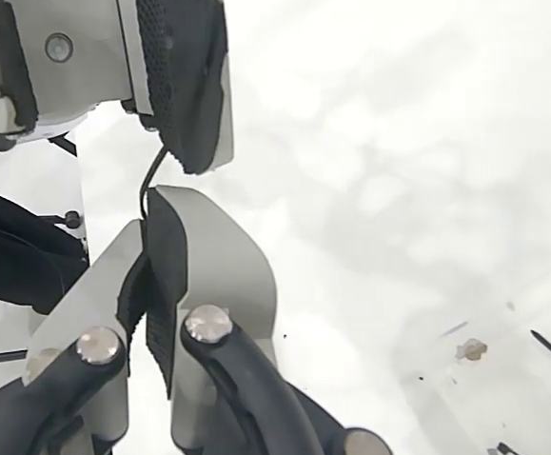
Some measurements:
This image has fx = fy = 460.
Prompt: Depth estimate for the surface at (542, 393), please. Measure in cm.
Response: Roughly 22.5 centimetres.

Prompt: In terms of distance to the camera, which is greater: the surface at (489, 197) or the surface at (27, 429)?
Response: The surface at (489, 197).

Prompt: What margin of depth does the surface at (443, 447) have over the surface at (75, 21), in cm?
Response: Roughly 10.6 centimetres.

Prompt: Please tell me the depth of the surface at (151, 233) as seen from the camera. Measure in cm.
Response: Roughly 11.0 centimetres.

